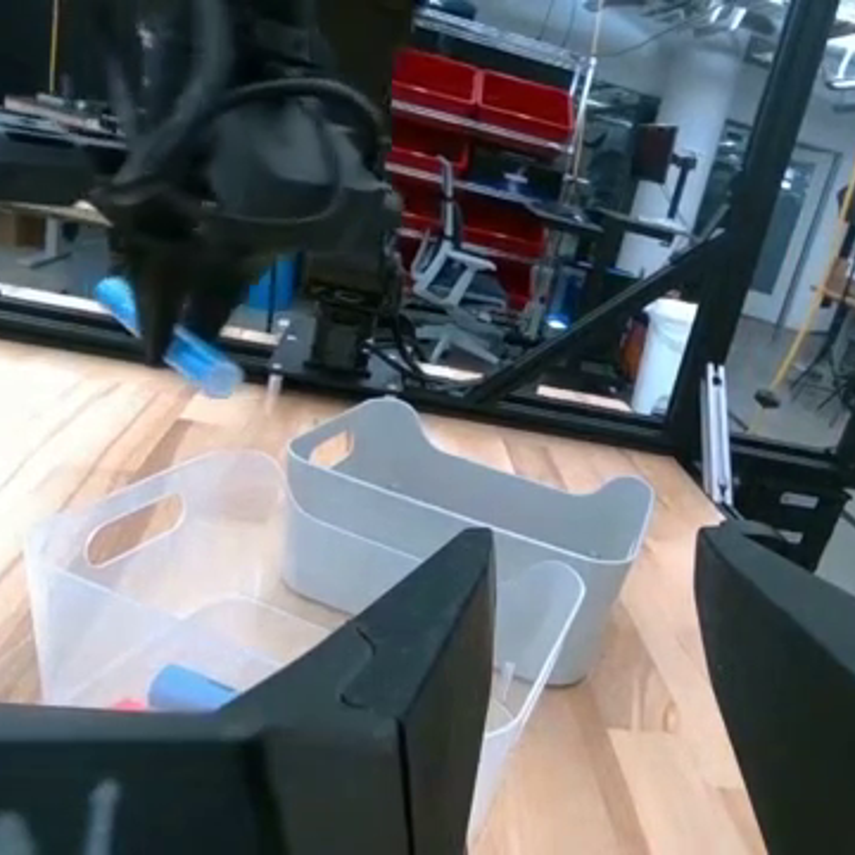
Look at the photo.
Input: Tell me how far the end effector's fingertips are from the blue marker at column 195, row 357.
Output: 29.9 centimeters.
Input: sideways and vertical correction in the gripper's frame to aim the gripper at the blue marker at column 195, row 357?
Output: Left 16.5 centimeters / down 3.2 centimeters.
